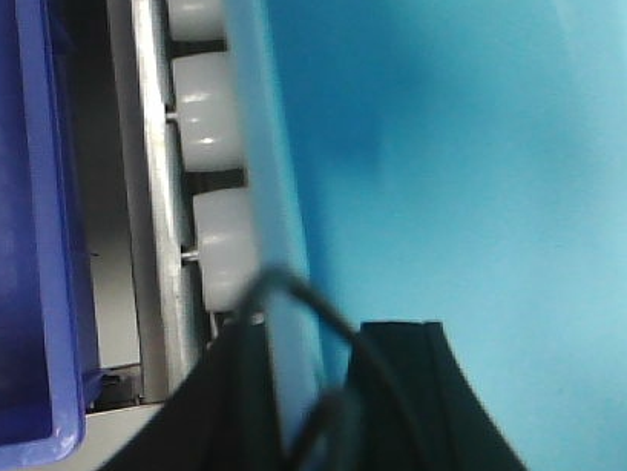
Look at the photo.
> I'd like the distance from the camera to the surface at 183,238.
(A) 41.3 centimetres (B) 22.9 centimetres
(B) 22.9 centimetres
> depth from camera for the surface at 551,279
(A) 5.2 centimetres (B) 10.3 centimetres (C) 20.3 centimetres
(C) 20.3 centimetres
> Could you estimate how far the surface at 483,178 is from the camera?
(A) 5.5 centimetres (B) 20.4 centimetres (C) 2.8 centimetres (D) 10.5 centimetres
(B) 20.4 centimetres
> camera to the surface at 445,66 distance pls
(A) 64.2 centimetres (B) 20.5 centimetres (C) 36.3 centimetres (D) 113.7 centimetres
(B) 20.5 centimetres
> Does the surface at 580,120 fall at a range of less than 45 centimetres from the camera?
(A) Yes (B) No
(A) Yes
